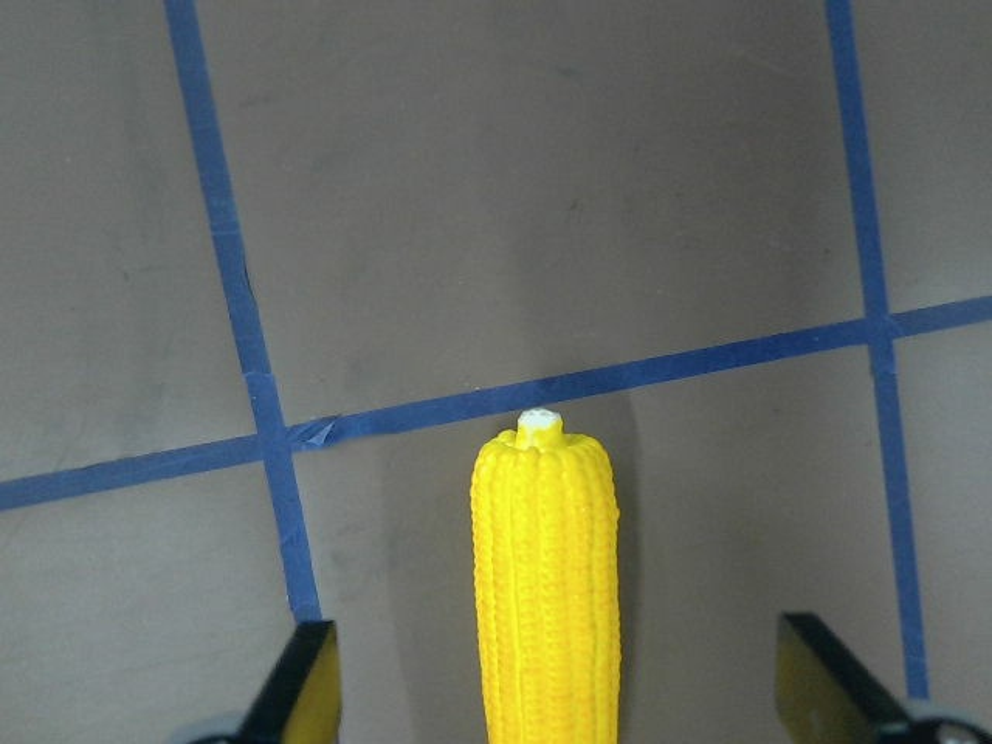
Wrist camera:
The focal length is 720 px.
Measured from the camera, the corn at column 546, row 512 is 0.228 m away.
